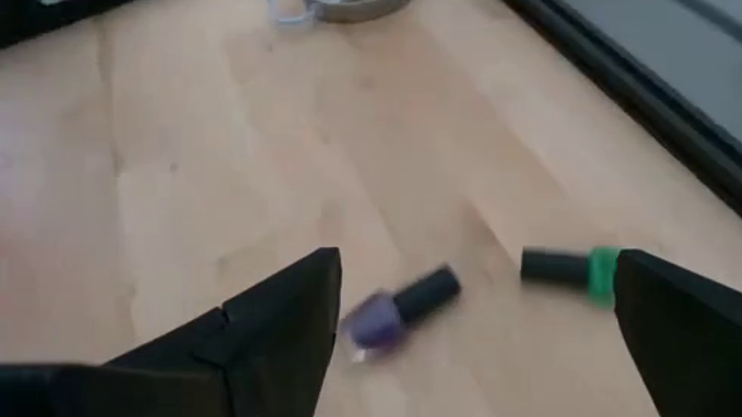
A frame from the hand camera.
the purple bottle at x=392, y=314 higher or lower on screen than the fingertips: Lower.
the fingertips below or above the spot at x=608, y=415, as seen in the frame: Above.
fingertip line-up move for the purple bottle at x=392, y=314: 2.6 cm to the left and 8.0 cm down.
